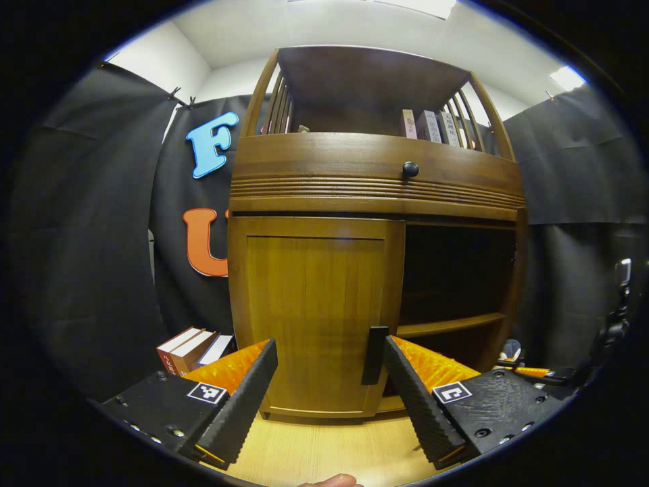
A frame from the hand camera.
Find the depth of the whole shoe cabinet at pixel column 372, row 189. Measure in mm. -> About 299 millimeters from the camera.
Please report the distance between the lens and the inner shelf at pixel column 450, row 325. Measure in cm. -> Approximately 31.5 centimeters.
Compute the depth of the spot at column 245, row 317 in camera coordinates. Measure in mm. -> 314 millimeters, roughly.
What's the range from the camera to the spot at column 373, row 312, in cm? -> About 32.0 centimeters.
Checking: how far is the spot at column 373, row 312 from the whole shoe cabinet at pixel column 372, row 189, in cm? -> Around 21.5 centimeters.
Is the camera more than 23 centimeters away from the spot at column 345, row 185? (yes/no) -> yes
